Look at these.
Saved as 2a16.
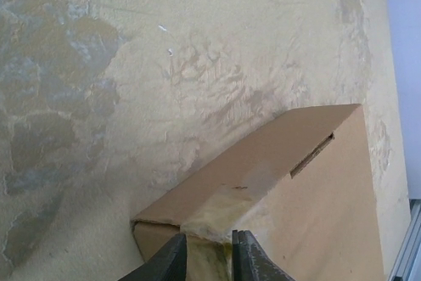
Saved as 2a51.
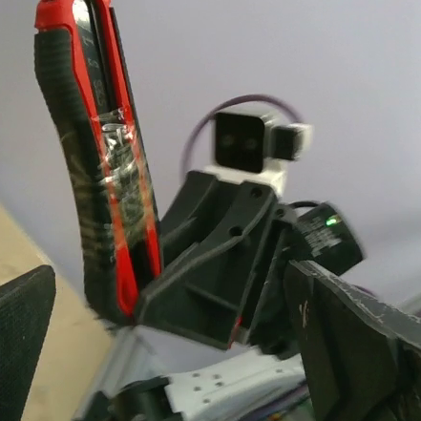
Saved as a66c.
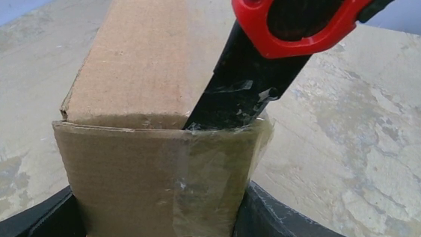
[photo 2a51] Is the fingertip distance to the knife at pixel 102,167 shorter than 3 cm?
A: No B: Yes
A: No
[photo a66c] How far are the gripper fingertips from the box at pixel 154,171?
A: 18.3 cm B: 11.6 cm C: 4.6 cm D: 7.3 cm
C: 4.6 cm
